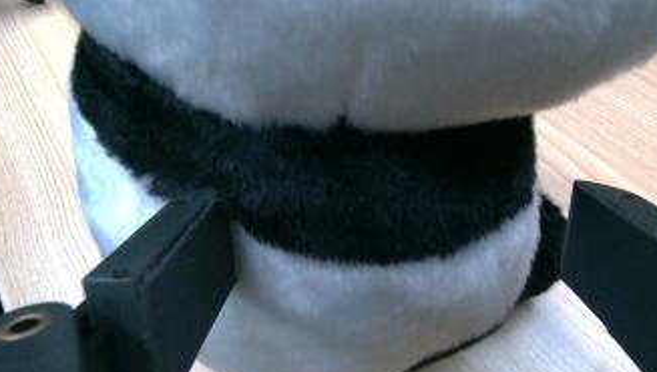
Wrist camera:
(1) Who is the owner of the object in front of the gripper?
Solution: The photo cannot show that.
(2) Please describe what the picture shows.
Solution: The picture shows a close view of a black and white plush toy on a light wooden surface, with dark gripper fingers at the lower left and right edges.
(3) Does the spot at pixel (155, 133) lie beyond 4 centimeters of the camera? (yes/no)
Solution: Yes
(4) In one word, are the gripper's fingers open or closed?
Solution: Open
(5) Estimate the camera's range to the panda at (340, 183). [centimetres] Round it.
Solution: Estimated at 9 centimeters.
